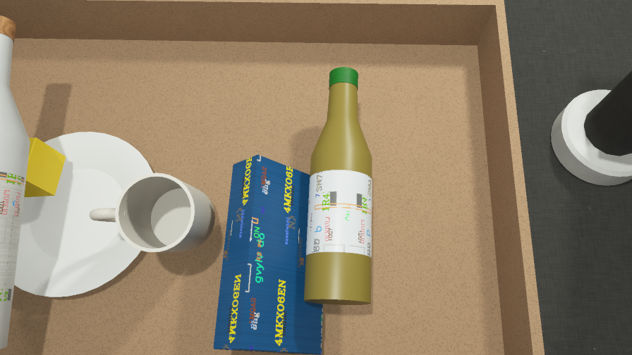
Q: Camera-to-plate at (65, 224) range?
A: roughly 20.9 inches
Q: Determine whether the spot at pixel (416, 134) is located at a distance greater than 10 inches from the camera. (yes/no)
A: yes
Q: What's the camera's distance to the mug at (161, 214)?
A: roughly 20.1 inches
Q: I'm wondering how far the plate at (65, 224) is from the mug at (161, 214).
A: roughly 4.4 inches
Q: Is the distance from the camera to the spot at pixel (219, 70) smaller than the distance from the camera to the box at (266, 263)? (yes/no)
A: no
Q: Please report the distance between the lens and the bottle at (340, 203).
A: roughly 17.3 inches
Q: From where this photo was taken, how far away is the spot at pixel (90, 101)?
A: roughly 23.1 inches
